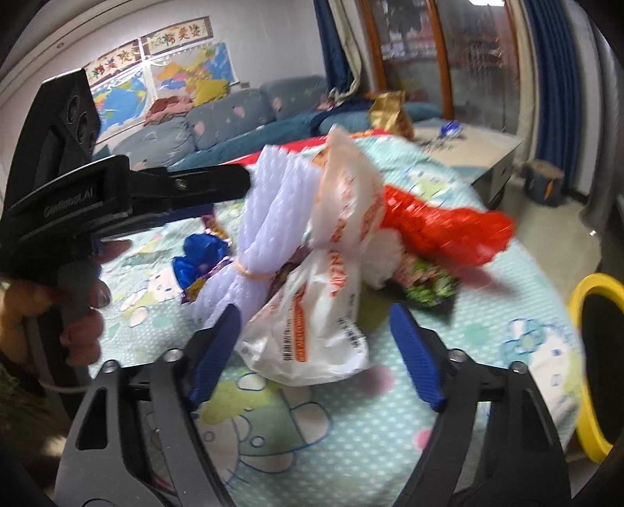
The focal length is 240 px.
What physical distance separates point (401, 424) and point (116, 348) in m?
0.271

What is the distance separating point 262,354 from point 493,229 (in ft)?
0.526

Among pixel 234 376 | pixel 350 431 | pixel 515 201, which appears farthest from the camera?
pixel 515 201

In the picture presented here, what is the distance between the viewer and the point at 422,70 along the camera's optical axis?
69.61 inches

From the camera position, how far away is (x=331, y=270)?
0.433 ft

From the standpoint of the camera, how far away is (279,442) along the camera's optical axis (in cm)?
10.6

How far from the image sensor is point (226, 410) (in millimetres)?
126

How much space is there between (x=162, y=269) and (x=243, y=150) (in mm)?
1804

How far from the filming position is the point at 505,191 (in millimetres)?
1232

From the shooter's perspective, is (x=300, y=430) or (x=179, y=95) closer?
(x=300, y=430)

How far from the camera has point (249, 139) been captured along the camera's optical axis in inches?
74.37

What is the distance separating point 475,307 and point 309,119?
2323mm

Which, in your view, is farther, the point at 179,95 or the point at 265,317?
the point at 179,95

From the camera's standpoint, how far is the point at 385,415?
0.355 feet

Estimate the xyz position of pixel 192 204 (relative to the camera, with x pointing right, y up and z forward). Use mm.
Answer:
(-58, 21, 106)

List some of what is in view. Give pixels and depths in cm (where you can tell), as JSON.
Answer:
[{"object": "green wrapper", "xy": [429, 288], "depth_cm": 15.1}, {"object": "low coffee table", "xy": [468, 152], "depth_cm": 80.7}, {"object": "red plastic bag", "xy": [440, 222], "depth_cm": 14.3}, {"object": "blue wrapper", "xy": [202, 249]}]

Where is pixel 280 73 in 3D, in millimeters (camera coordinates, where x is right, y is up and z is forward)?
(-415, 2329, 2548)

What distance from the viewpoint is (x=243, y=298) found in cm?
14.6
